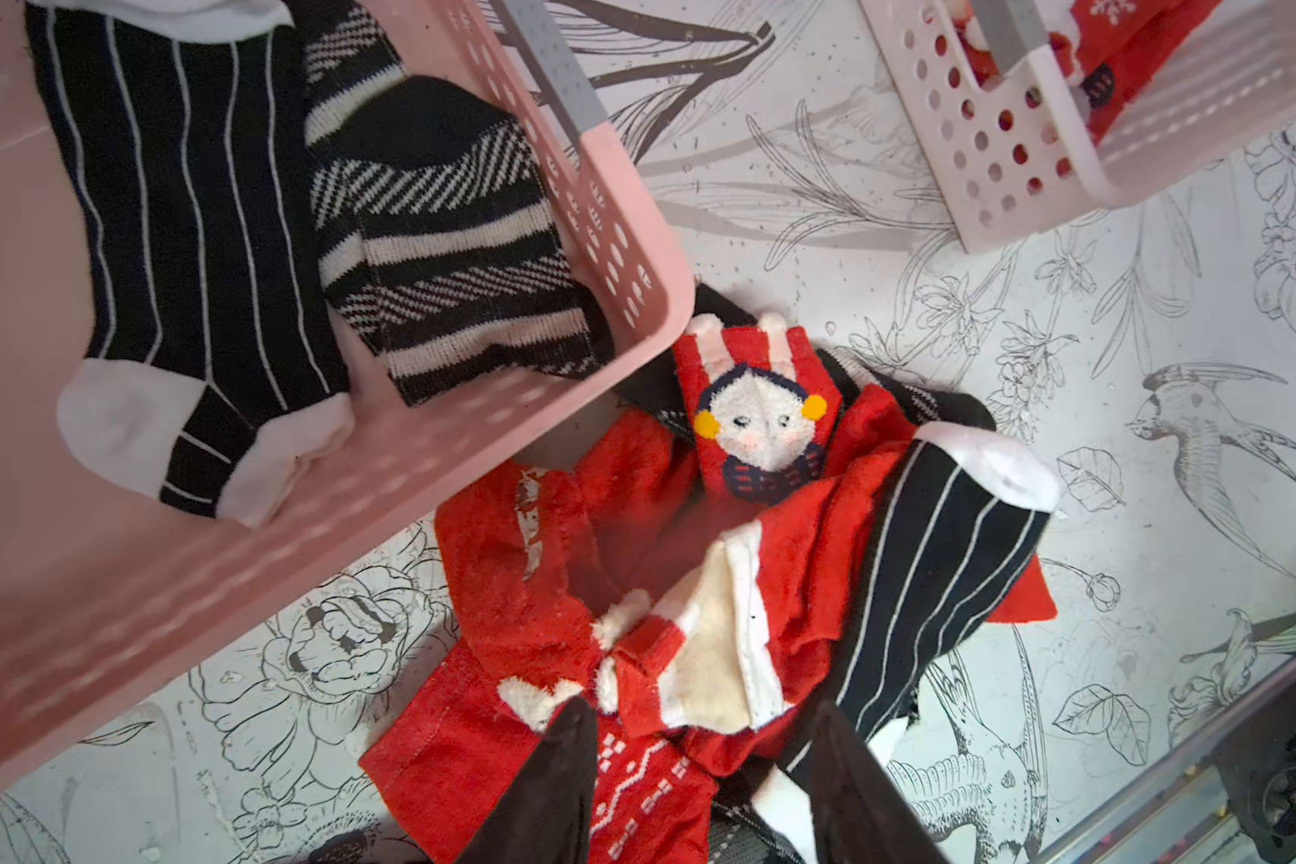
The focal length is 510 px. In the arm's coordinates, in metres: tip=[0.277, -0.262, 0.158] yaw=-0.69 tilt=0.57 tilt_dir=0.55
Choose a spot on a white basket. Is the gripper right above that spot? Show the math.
White basket: pixel (1023, 173)
Where the gripper would land: (665, 635)
Gap right in the picture ≈ 0.159 m
Gap up in the picture ≈ 0.166 m
Picture right, in the arm's axes = (cos(yaw), sin(yaw)) = (cos(-0.69), sin(-0.69)) = (0.771, -0.637)
Picture up, in the arm's axes = (-sin(yaw), cos(yaw)) = (0.637, 0.771)
Move = gap right * picture right + gap up * picture up = 0.159 * (0.771, -0.637) + 0.166 * (0.637, 0.771) = (0.228, 0.027) m
New position = tip + move = (0.277, -0.262) + (0.228, 0.027) = (0.505, -0.235) m
Length of the move = sqrt(0.228^2 + 0.027^2) = 0.230 m
Lined up (within 0.02 m)? 0.230 >= 0.02, so no
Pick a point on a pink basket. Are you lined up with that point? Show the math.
Pink basket: pixel (132, 587)
Where the gripper would land: (665, 635)
Gap right in the picture ≈ -0.196 m
Gap up in the picture ≈ 0.003 m
Picture right, in the arm's axes = (cos(yaw), sin(yaw)) = (cos(-0.69), sin(-0.69)) = (0.771, -0.637)
Picture up, in the arm's axes = (-sin(yaw), cos(yaw)) = (0.637, 0.771)
Move = gap right * picture right + gap up * picture up = -0.196 * (0.771, -0.637) + 0.003 * (0.637, 0.771) = (-0.149, 0.127) m
New position = tip + move = (0.277, -0.262) + (-0.149, 0.127) = (0.128, -0.135) m
Length of the move = sqrt((-0.149)^2 + 0.127^2) = 0.196 m
Lined up (within 0.02 m)? 0.196 >= 0.02, so no
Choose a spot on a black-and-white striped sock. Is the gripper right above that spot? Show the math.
Black-and-white striped sock: pixel (204, 402)
Where the gripper would land: (665, 635)
Gap right in the picture ≈ -0.165 m
Gap up in the picture ≈ 0.070 m
Picture right, in the arm's axes = (cos(yaw), sin(yaw)) = (cos(-0.69), sin(-0.69)) = (0.771, -0.637)
Picture up, in the arm's axes = (-sin(yaw), cos(yaw)) = (0.637, 0.771)
Move = gap right * picture right + gap up * picture up = -0.165 * (0.771, -0.637) + 0.070 * (0.637, 0.771) = (-0.083, 0.159) m
New position = tip + move = (0.277, -0.262) + (-0.083, 0.159) = (0.194, -0.103) m
Length of the move = sqrt((-0.083)^2 + 0.159^2) = 0.179 m
Lined up (within 0.02 m)? 0.179 >= 0.02, so no
